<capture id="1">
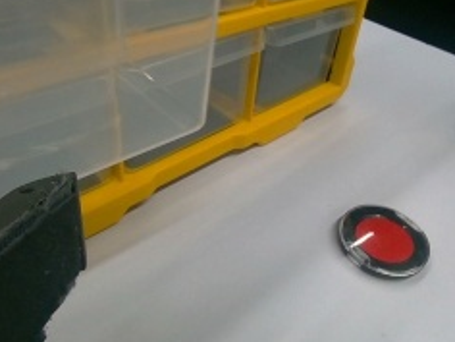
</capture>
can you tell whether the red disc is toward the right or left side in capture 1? right
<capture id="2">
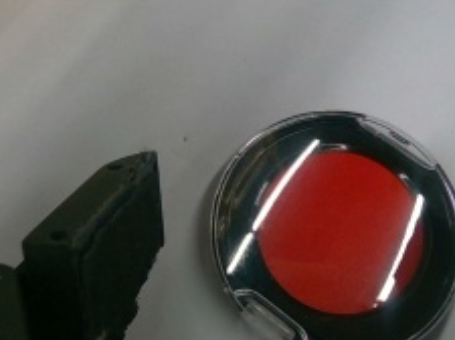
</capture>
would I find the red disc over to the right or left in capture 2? right
